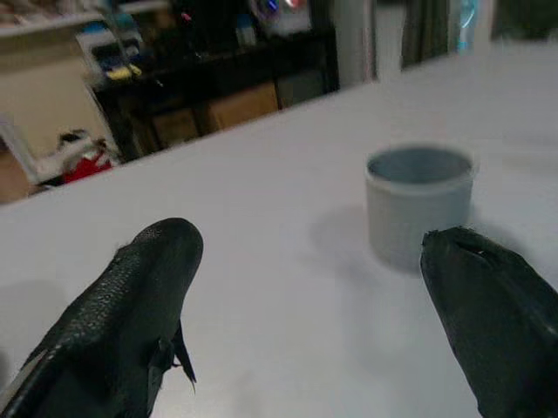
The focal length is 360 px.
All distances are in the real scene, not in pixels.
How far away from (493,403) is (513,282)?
0.082 ft

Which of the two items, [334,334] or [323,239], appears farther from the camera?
[323,239]

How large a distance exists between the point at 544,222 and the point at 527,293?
293 millimetres

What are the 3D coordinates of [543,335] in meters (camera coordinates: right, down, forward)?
(0.045, 0.022, 0.061)

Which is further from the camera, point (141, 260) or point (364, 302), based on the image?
point (364, 302)

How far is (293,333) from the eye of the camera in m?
0.250

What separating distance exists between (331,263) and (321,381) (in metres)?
0.107

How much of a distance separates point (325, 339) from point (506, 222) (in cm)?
19.5

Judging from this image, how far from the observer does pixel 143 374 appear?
0.068 meters

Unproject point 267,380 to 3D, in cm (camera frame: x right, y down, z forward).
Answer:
(-0.9, 10.8, 22.4)

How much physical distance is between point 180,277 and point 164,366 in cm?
1.9

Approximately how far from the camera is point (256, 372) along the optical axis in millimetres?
230

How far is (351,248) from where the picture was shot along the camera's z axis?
0.316 meters

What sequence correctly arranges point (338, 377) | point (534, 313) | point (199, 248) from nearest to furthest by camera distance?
point (534, 313)
point (199, 248)
point (338, 377)

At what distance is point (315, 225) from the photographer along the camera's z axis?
13.94 inches

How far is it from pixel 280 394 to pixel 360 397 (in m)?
0.048

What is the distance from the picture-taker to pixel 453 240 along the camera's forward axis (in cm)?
8.8

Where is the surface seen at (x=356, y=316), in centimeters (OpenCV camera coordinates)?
(5.4, 7.6, 25.4)

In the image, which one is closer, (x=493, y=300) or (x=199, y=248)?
(x=493, y=300)

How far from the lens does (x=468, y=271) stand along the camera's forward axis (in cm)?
8.0

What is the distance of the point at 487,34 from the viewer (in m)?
1.138

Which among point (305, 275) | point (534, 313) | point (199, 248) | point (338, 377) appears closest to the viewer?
point (534, 313)

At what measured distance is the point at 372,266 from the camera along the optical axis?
0.293 metres
